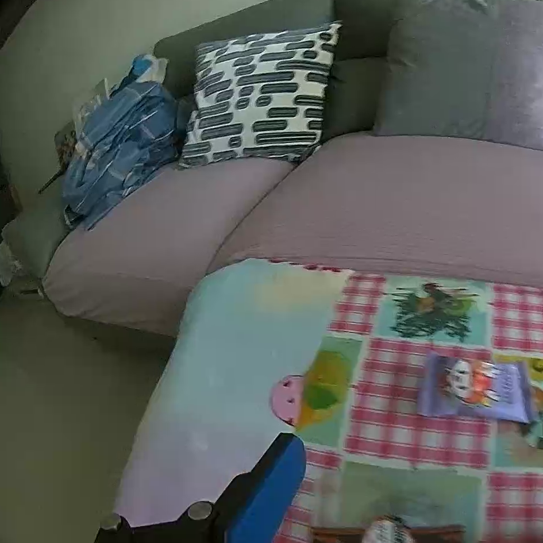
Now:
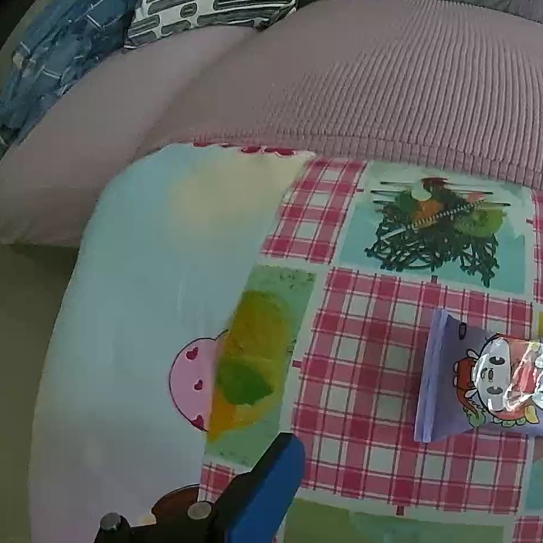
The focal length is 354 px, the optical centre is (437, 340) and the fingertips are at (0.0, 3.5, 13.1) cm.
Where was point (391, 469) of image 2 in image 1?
[408, 441]
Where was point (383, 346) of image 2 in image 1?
[403, 376]
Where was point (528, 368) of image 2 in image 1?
[482, 377]
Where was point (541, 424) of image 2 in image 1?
[493, 408]
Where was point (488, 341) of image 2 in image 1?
[458, 364]
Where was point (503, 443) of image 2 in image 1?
[475, 425]
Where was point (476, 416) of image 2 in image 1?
[454, 406]
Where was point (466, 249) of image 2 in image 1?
[449, 323]
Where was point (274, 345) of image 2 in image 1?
[338, 377]
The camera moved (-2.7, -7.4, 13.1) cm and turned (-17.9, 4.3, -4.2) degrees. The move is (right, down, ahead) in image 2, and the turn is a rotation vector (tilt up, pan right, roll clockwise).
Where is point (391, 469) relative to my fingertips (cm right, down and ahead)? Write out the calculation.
Same point in image 1: (408, 441)
Lens distortion: small
Corrected for the turn = (408, 441) rotated by (17.9, -4.3, 4.2) degrees = (379, 325)
Shift in y = 325 - 469 = -144 px
Pixels from centre = 325 - 340 = -15 px
Depth = (focal length * move down - pixels from centre * move ahead) / shift = (354 * (-7.4) - (-15) * 13.1) / (-144) = (-2619.6 - (-196.5)) / (-144) = -2423.1 / (-144) = 16.8 cm
Right of the camera: about -2.3 cm
Down from the camera: about 6.5 cm
From the fingertips = (right, down, depth) - fingertips = (-2.3, 6.5, 16.8) - (0.0, 3.5, 13.1) = (-2.3, 3.0, 3.7) cm
Would closing now pinch that exact spot? no
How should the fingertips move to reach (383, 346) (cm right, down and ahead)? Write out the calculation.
Same point in image 1: (403, 376)
Lens distortion: small
Corrected for the turn = (403, 376) rotated by (17.9, -4.3, 4.2) degrees = (376, 260)
Shift in y = 260 - 346 = -86 px
Pixels from centre = 260 - 340 = -80 px
Depth = (focal length * move down - pixels from centre * move ahead) / shift = (354 * (-7.4) - (-80) * 13.1) / (-86) = (-2619.6 - (-1048)) / (-86) = -1571.6 / (-86) = 18.3 cm
Right of the camera = (x - centre x) * depth / focal length = (383 - 437) * 18.3 / 354 = -2.8 cm
Down from the camera = (y - centre y) * depth / focal length = (346 - 340) * 18.3 / 354 = 0.3 cm
From the fingertips = (right, down, depth) - fingertips = (-2.8, 0.3, 18.3) - (0.0, 3.5, 13.1) = (-2.8, -3.2, 5.2) cm
Would closing now pinch that exact spot? no
